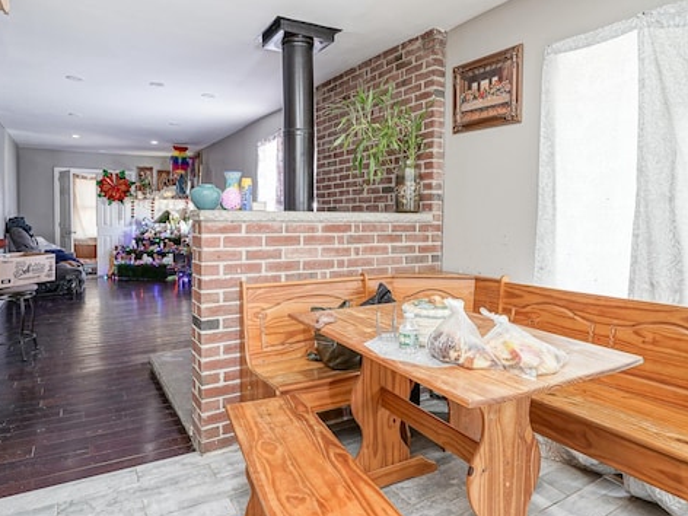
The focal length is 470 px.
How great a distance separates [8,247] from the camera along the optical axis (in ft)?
24.0

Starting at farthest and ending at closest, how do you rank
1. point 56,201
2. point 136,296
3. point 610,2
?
point 56,201 → point 136,296 → point 610,2

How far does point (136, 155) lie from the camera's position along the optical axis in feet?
35.4

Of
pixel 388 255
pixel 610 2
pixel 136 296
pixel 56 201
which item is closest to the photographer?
pixel 610 2

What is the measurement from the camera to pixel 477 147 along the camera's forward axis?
3125 millimetres

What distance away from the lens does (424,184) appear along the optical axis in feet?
11.4

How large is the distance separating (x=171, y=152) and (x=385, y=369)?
9.59m

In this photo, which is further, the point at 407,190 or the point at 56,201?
the point at 56,201

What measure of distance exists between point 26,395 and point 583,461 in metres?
3.52

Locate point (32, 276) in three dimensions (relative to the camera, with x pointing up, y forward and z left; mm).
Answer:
(-171, 4599, 2939)

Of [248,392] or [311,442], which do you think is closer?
[311,442]

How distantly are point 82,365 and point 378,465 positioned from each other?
9.49ft

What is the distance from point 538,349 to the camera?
140 cm

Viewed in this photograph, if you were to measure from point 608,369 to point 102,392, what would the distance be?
129 inches

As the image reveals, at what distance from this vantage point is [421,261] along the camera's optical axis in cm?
342

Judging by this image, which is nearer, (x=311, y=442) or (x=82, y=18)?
(x=311, y=442)

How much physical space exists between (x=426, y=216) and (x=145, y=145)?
774 cm

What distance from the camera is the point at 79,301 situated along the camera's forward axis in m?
6.83

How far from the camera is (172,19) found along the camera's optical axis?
3.27 meters

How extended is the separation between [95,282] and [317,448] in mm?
8363

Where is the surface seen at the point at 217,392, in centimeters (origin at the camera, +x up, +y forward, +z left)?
(-74, 263, 69)

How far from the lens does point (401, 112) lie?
3.54 metres

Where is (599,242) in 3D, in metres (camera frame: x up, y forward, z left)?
(0.08, 2.38, -1.33)
